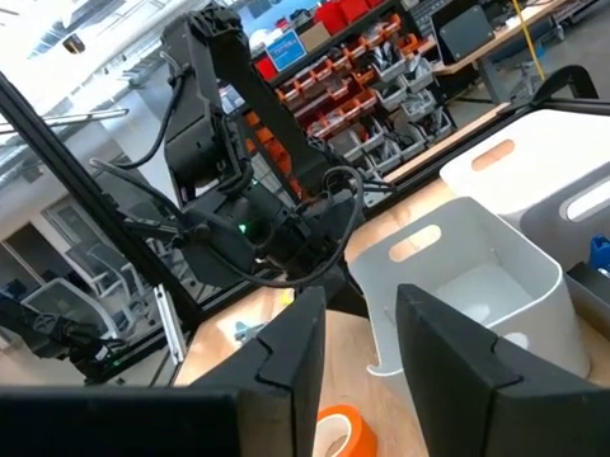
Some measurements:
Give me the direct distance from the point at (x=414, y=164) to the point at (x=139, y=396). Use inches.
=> Just about 30.5 in.
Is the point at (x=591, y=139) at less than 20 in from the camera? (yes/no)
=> Yes
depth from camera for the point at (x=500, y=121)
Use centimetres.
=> I'd estimate 72.8 cm.
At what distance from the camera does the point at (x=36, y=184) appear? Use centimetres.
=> Approximately 413.6 cm.
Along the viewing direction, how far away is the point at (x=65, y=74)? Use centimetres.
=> 400.2 cm.
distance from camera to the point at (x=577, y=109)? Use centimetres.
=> Its depth is about 56.7 cm.
